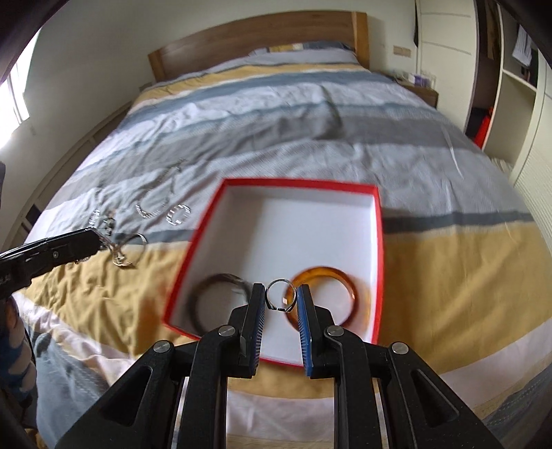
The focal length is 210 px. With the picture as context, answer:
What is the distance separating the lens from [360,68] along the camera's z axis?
0.919 meters

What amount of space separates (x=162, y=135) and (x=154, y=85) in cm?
122.2

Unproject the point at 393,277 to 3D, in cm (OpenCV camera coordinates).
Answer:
(12.1, 4.5, 20.4)

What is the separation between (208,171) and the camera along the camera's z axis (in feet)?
1.224

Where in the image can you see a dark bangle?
[206, 294]

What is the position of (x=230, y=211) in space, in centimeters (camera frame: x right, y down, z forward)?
(-7.1, -3.4, 29.4)

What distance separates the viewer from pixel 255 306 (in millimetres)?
97

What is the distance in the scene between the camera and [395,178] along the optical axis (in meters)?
0.284

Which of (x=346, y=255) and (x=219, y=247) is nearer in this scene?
(x=346, y=255)

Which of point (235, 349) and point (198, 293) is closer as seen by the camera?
point (235, 349)

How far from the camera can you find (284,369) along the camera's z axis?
0.168 m

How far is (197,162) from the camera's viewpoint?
1.319ft

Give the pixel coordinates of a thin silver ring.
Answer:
[281,294]

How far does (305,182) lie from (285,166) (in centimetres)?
9.2

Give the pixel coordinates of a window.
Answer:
(13, 93)

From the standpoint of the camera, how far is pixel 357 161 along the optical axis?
0.316 meters

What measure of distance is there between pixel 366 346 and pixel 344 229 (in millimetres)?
192

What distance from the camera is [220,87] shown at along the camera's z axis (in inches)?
35.62

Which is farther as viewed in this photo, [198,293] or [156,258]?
[156,258]

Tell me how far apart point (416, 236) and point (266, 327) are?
0.204m
